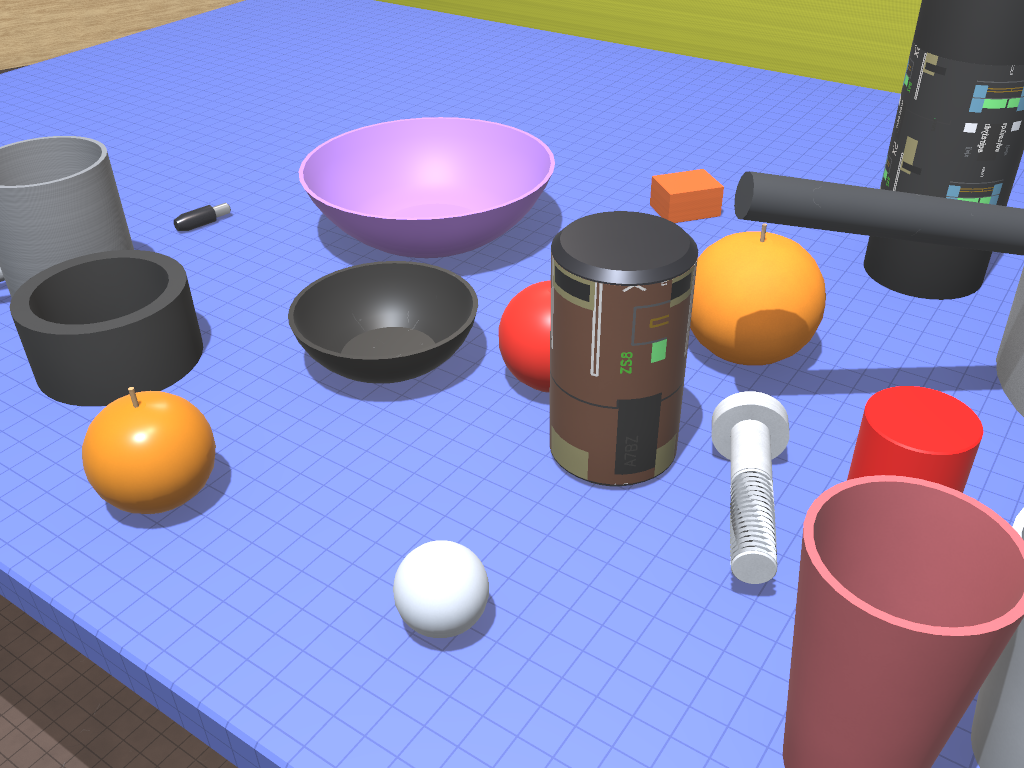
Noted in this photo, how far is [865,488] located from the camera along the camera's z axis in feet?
1.034

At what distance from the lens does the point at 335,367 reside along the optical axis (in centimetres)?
52.6

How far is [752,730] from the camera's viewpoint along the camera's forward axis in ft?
1.207

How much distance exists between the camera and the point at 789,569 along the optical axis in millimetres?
434

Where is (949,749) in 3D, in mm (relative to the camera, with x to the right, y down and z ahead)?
(163, 136, 360)

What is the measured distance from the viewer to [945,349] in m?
0.575

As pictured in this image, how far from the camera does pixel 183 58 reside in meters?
1.059

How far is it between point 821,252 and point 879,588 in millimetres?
386

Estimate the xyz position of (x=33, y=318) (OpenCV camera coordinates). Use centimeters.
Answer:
(-26.2, -3.6, 52.8)

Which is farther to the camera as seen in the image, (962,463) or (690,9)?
(690,9)

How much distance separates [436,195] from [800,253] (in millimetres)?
315

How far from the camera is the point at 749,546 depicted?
1.339 ft

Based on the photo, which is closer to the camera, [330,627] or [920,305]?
[330,627]

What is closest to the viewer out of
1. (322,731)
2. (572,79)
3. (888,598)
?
(888,598)

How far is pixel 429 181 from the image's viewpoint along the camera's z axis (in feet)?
2.465

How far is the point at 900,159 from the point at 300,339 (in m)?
0.379

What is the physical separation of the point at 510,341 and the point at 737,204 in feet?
0.465
